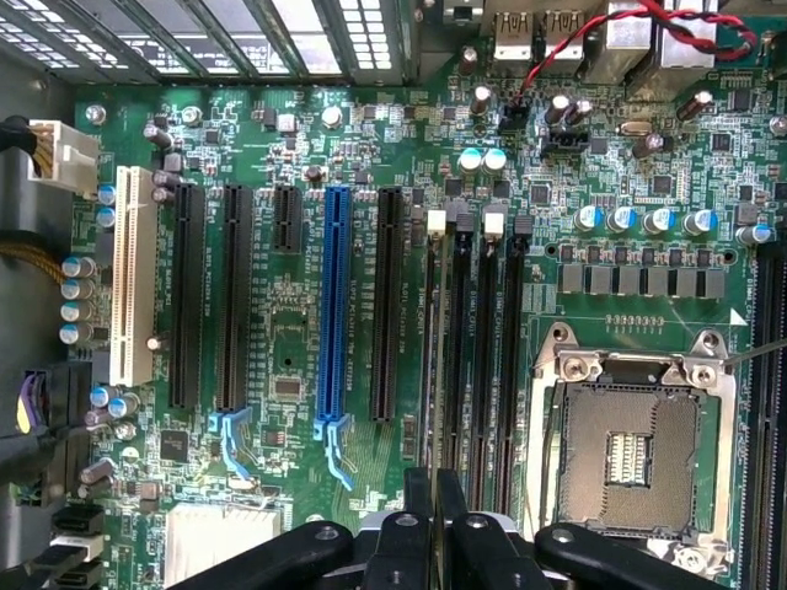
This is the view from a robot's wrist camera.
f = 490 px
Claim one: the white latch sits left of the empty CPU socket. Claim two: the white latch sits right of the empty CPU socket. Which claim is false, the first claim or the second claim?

The second claim.

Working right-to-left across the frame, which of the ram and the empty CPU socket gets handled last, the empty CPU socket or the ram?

The ram.

